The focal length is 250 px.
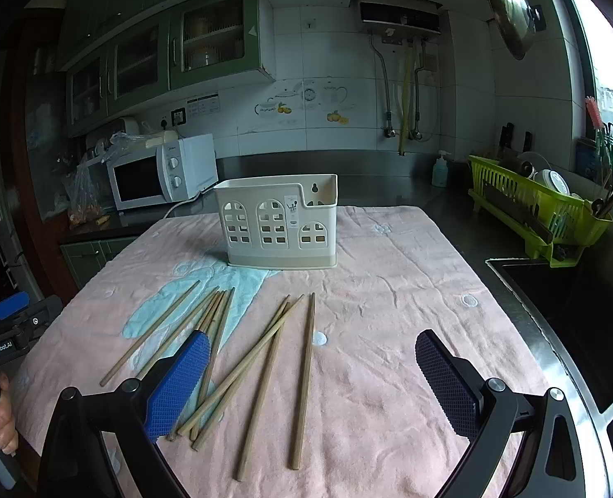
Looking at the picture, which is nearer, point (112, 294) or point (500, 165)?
point (112, 294)

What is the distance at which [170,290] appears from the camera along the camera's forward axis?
1.246 ft

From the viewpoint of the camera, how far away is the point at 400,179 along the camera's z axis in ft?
3.471

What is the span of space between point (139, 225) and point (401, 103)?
121.0 cm

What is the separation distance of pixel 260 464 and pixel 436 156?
1307mm

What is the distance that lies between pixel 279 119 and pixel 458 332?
3.673ft

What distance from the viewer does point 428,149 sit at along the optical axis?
42.04 inches

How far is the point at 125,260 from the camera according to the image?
1.592 feet

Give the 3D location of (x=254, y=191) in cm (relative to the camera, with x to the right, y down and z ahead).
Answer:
(-7.7, -8.6, 36.6)

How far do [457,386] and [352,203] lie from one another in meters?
0.725

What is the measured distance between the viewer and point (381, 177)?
3.649ft

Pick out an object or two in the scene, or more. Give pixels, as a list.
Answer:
- sink [559,302]
- green dish rack [538,216]

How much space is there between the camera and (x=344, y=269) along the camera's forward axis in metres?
0.411

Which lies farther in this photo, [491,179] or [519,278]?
[491,179]

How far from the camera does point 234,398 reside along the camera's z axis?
0.710 feet

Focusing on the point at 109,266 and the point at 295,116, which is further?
the point at 295,116

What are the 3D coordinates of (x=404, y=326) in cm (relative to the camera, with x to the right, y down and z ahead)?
(12.2, 9.6, 29.1)

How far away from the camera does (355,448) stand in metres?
0.164
